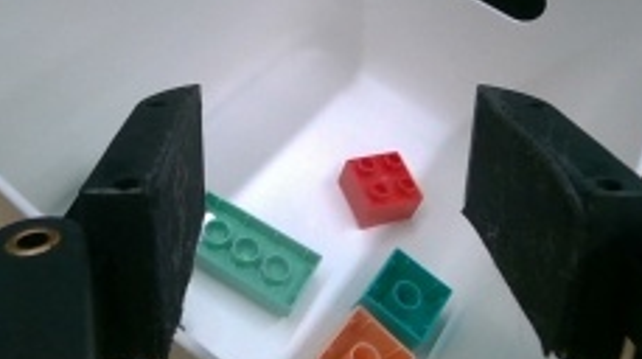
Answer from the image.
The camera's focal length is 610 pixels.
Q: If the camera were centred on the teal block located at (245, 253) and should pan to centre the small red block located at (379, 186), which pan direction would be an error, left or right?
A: left
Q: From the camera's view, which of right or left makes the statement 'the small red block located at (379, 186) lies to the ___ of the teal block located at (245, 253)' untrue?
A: left
